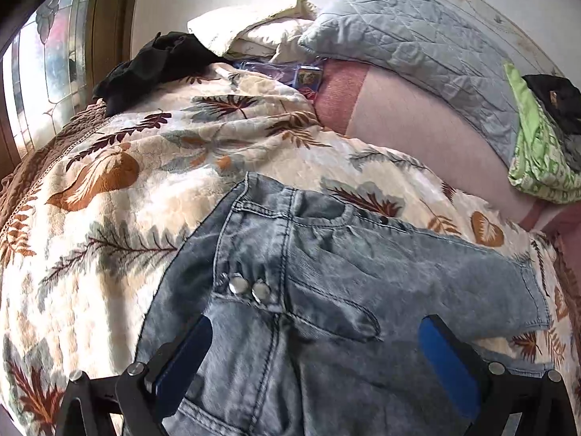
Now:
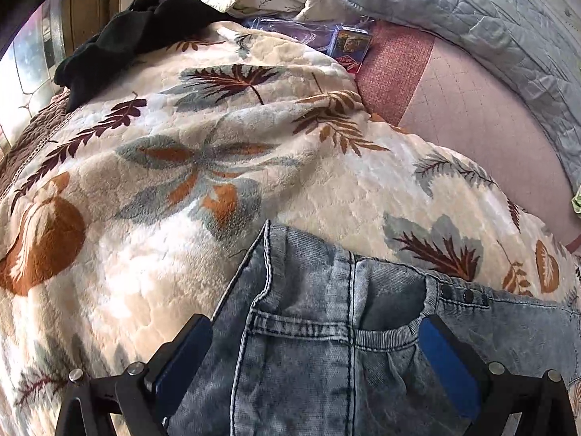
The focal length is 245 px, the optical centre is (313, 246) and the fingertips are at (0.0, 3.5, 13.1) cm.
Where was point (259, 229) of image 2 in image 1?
[243, 176]
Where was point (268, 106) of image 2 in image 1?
[250, 120]
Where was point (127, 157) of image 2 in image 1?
[168, 139]
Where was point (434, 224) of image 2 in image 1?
[360, 185]
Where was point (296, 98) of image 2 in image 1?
[268, 115]
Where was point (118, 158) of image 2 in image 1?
[162, 138]
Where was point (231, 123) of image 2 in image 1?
[228, 127]
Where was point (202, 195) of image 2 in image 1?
[211, 161]
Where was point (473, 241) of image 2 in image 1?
[396, 198]
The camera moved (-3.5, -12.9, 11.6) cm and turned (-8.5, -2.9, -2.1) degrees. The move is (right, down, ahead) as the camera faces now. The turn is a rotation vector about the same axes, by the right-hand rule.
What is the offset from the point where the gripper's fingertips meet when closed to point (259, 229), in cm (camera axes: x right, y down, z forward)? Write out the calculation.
Same point in image 1: (243, 176)
Lens distortion: too large to triangulate
Depth by eye ≈ 18.1 cm
Right of the camera = (x - centre x) · depth / focal length = (259 - 313) · 18.1 / 245 = -4.0 cm
Down from the camera = (y - centre y) · depth / focal length = (229 - 246) · 18.1 / 245 = -1.3 cm
From the fingertips = (right, down, depth) - fingertips = (-4.0, -1.3, 18.1) - (0.0, 3.5, 13.1) = (-4.0, -4.8, 5.0) cm
Would the fingertips close on that exact spot? no
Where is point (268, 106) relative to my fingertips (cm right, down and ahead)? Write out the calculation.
Same point in image 1: (250, 120)
Lens distortion: too large to triangulate
Depth by eye ≈ 22.9 cm
Right of the camera ≈ -4.9 cm
Down from the camera ≈ -15.0 cm
From the fingertips = (right, down, depth) - fingertips = (-4.9, -15.0, 22.9) - (0.0, 3.5, 13.1) = (-4.9, -18.5, 9.8) cm
Would the fingertips close on that exact spot? no
